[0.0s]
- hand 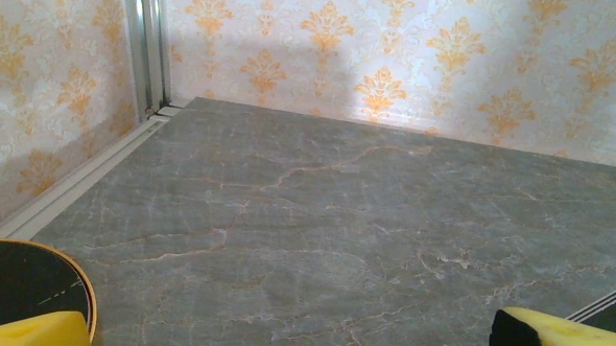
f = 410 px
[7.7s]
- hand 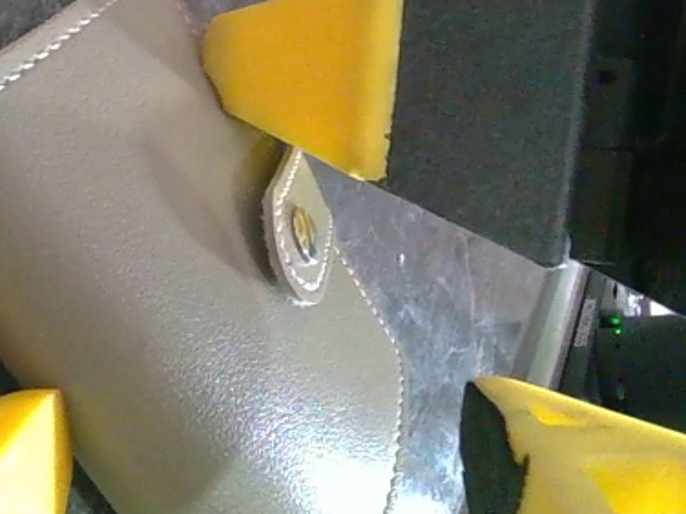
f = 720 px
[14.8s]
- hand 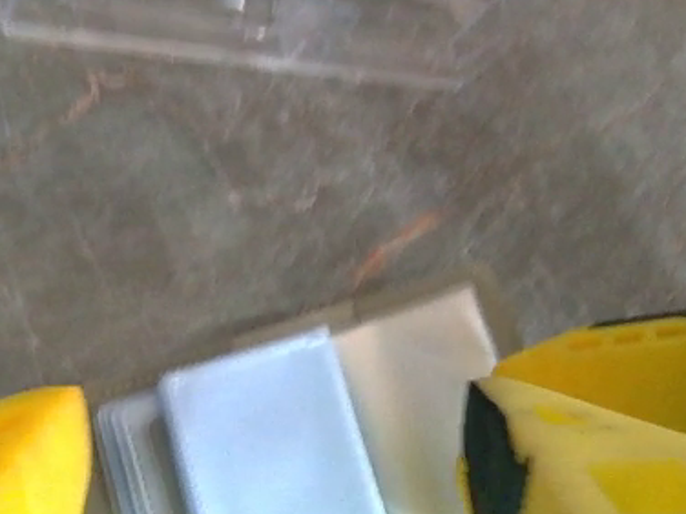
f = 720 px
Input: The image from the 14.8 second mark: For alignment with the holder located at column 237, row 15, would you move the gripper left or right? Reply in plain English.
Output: The holder located at column 237, row 15? left.
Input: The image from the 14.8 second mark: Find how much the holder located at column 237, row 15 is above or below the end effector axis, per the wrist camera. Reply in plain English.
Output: 0.3 in up in the wrist view.
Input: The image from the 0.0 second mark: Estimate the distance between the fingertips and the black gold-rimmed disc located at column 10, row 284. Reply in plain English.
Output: It's 7.7 in.
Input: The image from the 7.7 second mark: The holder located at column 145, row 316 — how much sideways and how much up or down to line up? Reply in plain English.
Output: Move 0.7 in to the left and 0.4 in up to align with the holder located at column 145, row 316.
